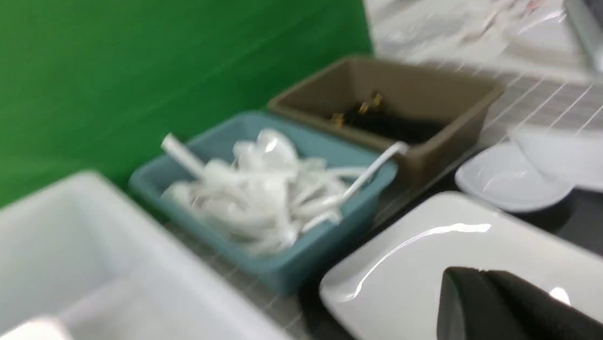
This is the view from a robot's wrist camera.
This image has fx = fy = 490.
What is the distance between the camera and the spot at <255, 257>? 19.7 inches
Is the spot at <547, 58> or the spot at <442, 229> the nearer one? the spot at <442, 229>
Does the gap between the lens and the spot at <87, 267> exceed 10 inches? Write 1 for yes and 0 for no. 1
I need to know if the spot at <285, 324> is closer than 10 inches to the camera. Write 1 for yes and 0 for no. 0
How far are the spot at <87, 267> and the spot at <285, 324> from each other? 10.5 inches
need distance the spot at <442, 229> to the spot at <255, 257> 9.2 inches
